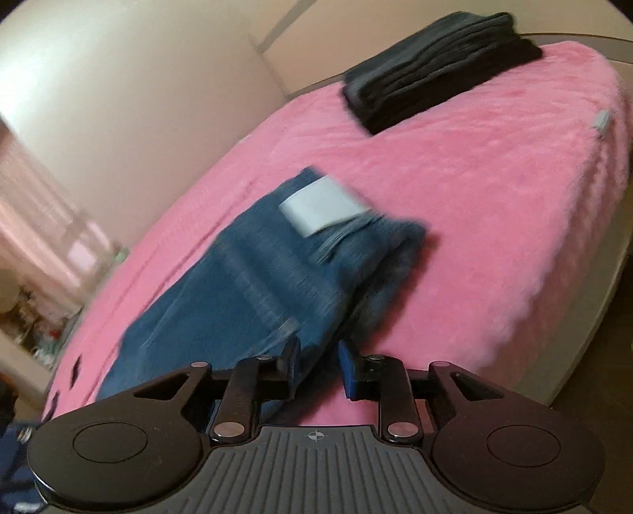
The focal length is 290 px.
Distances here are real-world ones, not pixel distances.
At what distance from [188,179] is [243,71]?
2.063ft

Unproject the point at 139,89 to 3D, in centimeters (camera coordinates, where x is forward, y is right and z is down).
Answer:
(104.5, -90.8, -92.3)

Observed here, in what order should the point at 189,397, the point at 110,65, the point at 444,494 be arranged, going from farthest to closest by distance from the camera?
the point at 110,65 → the point at 189,397 → the point at 444,494

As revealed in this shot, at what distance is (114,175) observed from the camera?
1.19 metres

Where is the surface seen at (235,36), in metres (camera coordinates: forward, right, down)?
(1.083, -0.432, -1.198)

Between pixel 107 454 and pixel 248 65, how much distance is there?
1.61m

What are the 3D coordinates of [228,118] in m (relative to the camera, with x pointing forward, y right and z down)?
(1.284, -0.464, -0.782)

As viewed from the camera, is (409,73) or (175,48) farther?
(175,48)

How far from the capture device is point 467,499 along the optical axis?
0.03 meters

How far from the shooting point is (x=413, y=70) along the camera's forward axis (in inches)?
12.62

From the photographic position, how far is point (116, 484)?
0.105 feet

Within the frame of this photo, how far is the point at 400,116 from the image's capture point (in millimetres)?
361

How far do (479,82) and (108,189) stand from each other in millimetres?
1630

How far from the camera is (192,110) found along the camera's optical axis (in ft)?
3.94

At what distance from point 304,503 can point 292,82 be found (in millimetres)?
1628

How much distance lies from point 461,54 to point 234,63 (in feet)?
4.29

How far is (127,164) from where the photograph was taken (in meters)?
1.20

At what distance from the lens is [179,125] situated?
1214 millimetres

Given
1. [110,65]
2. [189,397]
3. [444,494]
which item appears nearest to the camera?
[444,494]

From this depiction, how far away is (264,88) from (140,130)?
26.49 inches

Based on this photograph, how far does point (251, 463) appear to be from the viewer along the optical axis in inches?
1.79

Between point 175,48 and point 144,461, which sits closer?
point 144,461

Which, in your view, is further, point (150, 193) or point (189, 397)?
point (150, 193)
